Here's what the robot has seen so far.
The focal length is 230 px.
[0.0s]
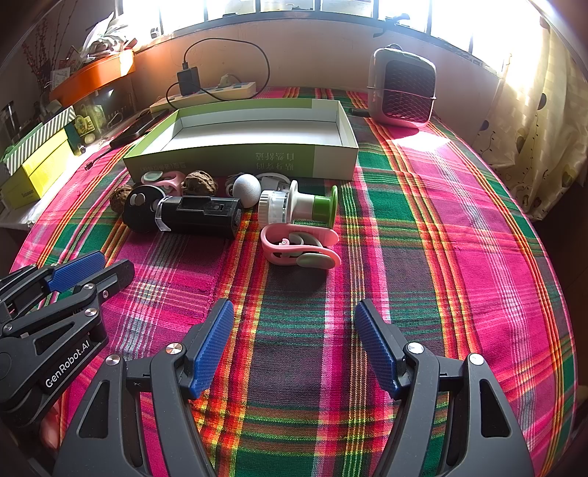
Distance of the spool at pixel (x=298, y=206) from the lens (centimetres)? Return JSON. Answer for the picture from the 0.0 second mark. {"result_cm": 14.1}
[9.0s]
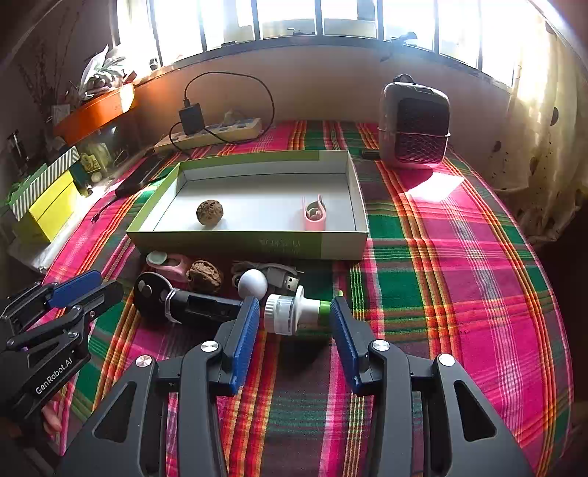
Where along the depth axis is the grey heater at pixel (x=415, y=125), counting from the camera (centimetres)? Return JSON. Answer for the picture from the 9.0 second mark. {"result_cm": 24.2}
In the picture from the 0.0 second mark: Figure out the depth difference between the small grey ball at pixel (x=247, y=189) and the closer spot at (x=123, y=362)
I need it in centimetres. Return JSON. {"result_cm": 10.2}
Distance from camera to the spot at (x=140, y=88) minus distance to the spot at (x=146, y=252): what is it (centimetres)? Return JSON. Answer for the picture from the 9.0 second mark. {"result_cm": 19.9}
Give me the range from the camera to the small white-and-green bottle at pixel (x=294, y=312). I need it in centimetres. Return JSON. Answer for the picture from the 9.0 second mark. {"result_cm": 13.6}
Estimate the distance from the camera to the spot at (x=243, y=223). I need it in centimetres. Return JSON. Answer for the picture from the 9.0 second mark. {"result_cm": 23.5}
